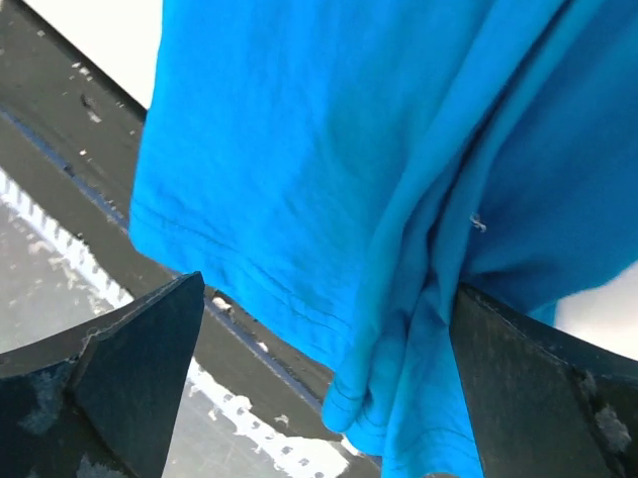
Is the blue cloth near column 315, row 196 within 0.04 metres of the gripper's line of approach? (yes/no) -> Yes
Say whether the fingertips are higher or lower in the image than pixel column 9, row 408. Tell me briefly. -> In the image, the fingertips appear higher than pixel column 9, row 408.
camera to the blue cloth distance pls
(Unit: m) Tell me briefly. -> Depth: 0.155 metres.
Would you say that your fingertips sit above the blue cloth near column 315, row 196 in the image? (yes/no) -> No.
